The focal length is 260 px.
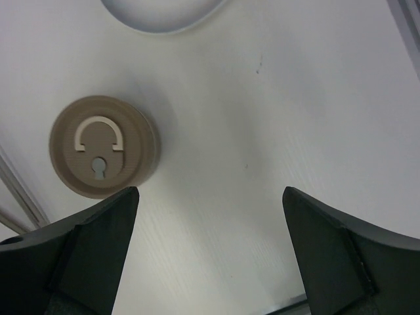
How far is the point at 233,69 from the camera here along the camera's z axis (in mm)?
328

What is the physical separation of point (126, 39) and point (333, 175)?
32.3cm

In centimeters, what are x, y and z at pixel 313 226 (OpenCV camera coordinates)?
(4.2, 2.8, 10.8)

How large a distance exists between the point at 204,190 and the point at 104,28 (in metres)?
0.250

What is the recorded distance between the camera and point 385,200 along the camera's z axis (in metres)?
0.325

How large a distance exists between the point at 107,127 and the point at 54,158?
70mm

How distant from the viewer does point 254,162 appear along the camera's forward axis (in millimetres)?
333

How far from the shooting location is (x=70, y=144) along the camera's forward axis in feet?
0.934

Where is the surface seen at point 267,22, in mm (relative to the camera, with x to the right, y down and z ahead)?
(70, -174, 322)

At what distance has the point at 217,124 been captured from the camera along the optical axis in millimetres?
334

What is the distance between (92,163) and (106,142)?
2.8 cm

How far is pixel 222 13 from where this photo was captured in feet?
1.065

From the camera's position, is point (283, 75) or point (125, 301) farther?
point (125, 301)

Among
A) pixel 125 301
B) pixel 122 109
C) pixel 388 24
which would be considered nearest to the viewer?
pixel 122 109

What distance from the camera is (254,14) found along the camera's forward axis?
323 millimetres

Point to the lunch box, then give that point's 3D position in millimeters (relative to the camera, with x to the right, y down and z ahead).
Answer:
(103, 147), at (-119, -14, 281)

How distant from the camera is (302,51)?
322mm
